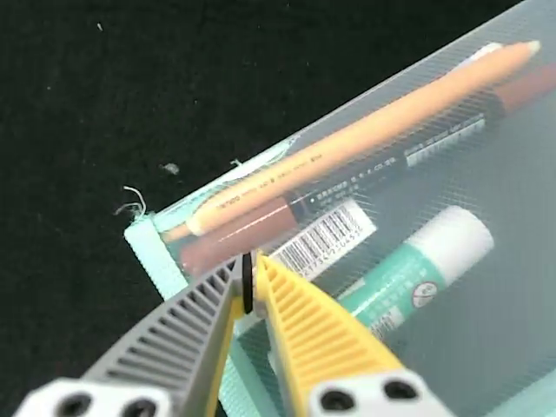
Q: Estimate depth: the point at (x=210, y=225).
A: 13.1 centimeters.
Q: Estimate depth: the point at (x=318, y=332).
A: 9.2 centimeters.
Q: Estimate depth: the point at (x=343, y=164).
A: 13.3 centimeters.
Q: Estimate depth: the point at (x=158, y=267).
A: 12.9 centimeters.
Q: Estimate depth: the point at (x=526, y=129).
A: 13.9 centimeters.
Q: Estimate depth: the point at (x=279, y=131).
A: 15.7 centimeters.
